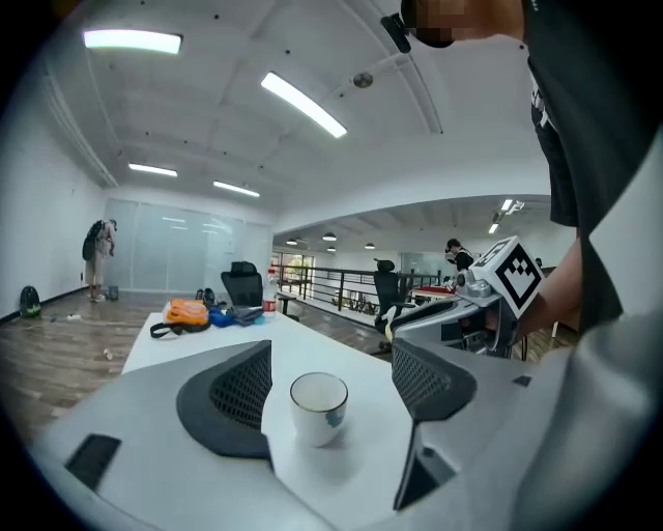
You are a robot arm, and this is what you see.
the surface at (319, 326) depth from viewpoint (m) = 2.92
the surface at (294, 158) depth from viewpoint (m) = 3.42
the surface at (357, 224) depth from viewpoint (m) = 5.29
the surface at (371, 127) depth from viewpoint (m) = 2.30
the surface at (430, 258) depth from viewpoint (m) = 5.43
